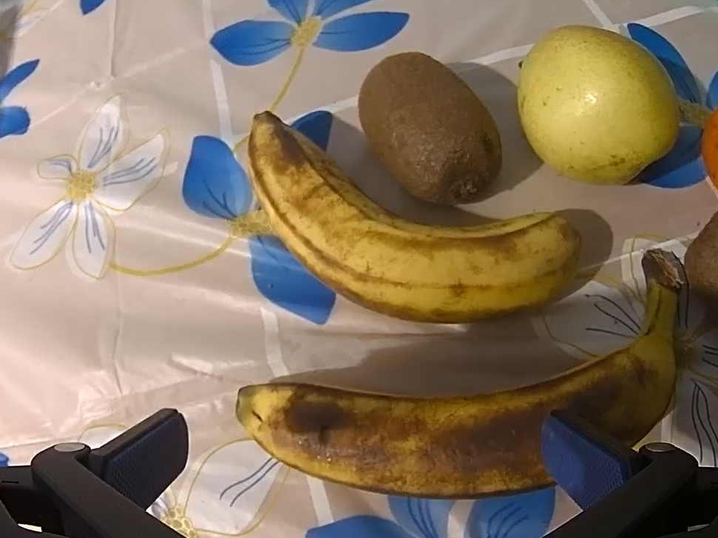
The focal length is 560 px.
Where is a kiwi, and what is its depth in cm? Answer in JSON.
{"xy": [424, 120], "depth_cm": 19.4}
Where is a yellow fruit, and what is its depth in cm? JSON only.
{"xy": [597, 104], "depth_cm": 17.1}
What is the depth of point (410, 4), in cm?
26.7
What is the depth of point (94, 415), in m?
0.217
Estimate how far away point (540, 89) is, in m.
0.185
